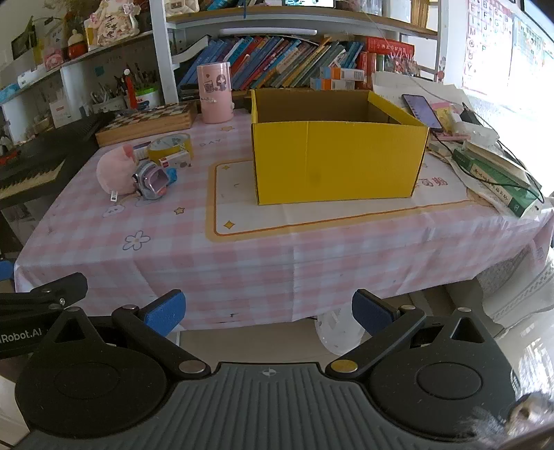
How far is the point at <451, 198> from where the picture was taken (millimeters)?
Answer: 359 millimeters
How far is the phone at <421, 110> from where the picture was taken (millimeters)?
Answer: 554 millimeters
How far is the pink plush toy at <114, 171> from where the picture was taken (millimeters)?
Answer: 366 millimeters
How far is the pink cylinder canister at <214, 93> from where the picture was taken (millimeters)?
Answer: 586 millimeters
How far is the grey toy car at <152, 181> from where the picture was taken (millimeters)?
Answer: 358 millimeters
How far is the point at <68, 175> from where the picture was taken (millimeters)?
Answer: 495 millimeters
